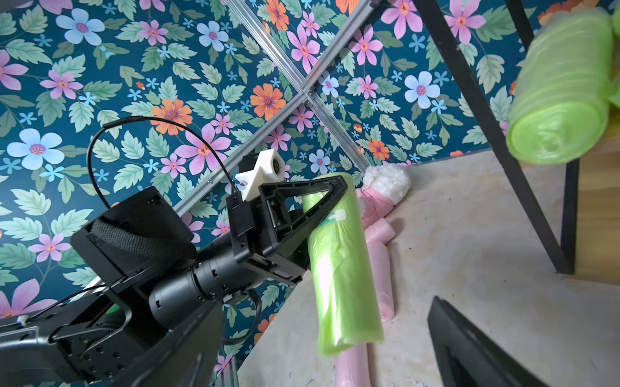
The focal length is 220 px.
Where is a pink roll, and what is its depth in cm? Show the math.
Location: (352, 360)
Opposite edges: (335, 365), (367, 365)
Size in pixels = 367 − 335 = 32 px
Physical size ≈ 4.7 cm
Distance = focal length × physical size ÷ size in pixels = 220 × 4.7 ÷ 32 = 32.3 cm
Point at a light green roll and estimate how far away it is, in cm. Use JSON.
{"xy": [347, 307], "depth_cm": 13.8}
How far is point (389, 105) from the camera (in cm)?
61.5
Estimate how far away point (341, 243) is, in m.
0.154
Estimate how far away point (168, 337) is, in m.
0.072
